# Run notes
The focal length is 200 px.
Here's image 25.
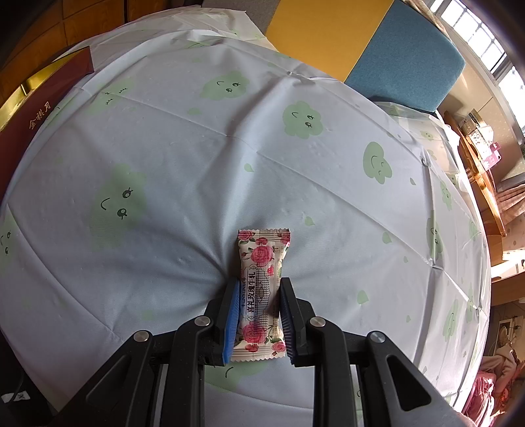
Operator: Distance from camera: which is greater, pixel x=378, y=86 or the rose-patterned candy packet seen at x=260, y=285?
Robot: pixel x=378, y=86
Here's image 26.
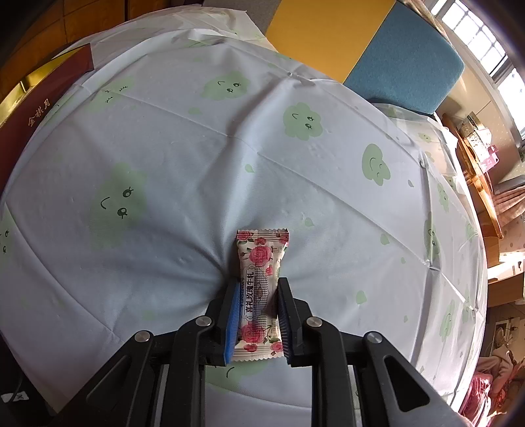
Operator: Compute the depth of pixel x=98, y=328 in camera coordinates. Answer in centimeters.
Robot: 9 centimeters
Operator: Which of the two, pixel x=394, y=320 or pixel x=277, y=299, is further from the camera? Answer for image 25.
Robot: pixel x=394, y=320
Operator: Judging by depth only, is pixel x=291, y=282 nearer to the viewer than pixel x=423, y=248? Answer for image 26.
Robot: yes
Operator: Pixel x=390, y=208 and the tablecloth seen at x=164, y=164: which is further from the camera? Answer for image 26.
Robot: pixel x=390, y=208
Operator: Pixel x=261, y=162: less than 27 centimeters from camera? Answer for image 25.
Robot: yes
